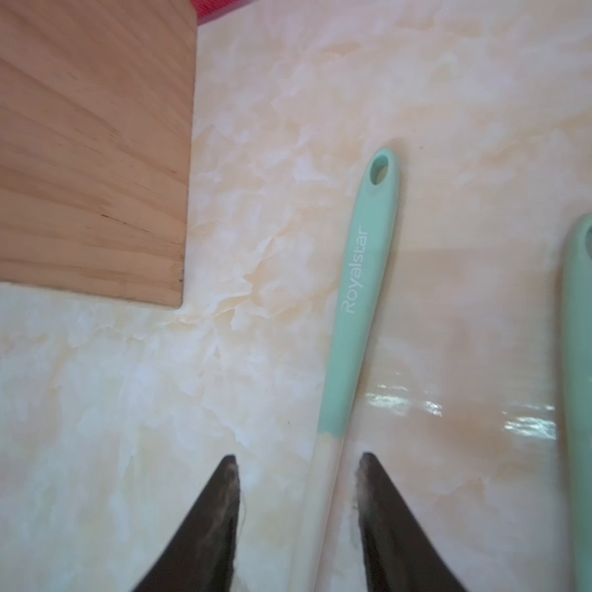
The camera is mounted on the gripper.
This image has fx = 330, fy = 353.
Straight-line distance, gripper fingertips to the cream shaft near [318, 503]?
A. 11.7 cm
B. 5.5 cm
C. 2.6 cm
B
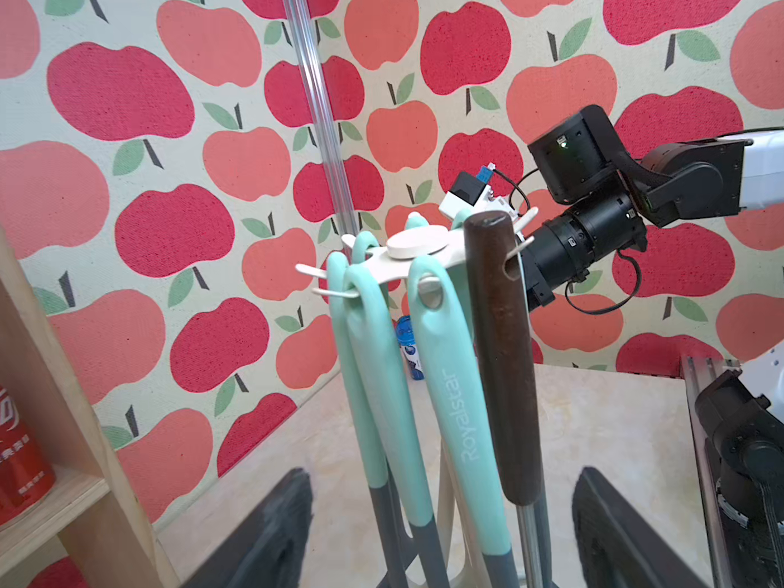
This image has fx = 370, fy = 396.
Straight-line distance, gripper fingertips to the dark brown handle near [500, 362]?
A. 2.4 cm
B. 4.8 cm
B
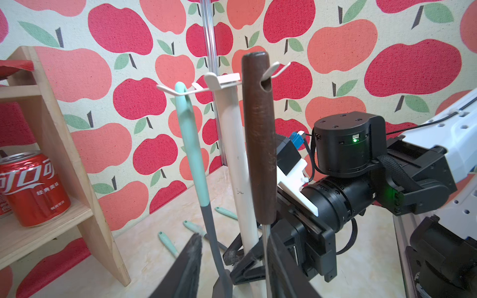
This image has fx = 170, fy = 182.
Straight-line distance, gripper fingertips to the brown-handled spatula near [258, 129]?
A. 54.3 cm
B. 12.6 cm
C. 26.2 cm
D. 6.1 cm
D
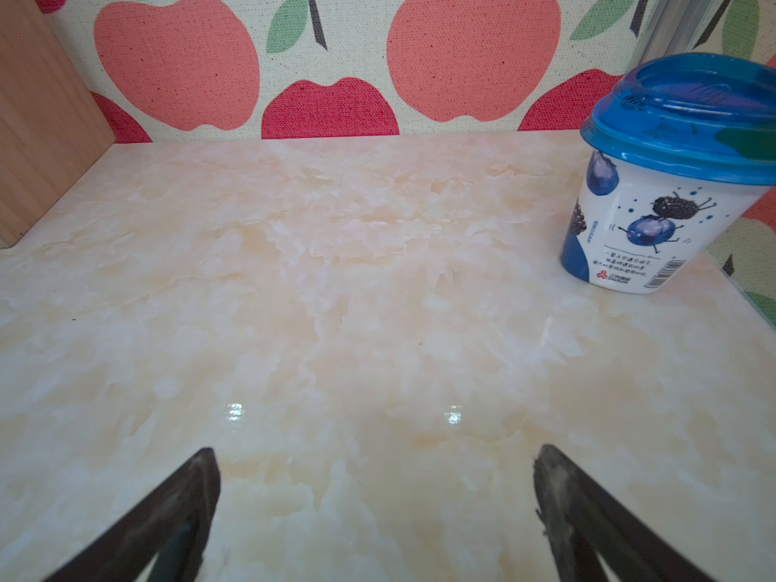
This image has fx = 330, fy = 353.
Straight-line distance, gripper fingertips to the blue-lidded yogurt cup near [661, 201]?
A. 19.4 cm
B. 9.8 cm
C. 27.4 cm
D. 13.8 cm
A
